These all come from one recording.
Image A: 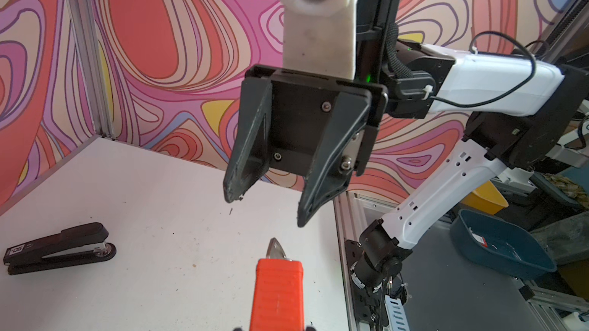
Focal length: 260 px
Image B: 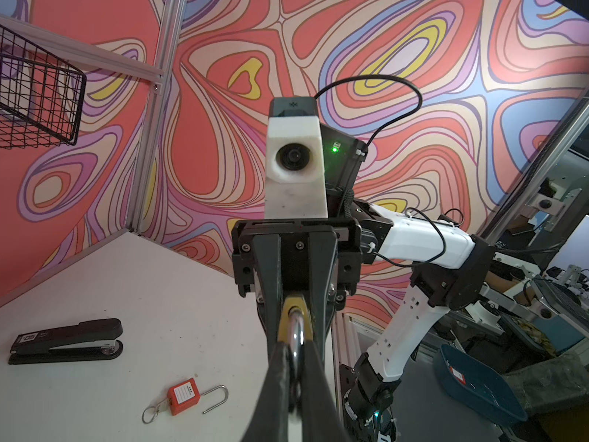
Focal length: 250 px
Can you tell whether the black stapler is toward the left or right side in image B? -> left
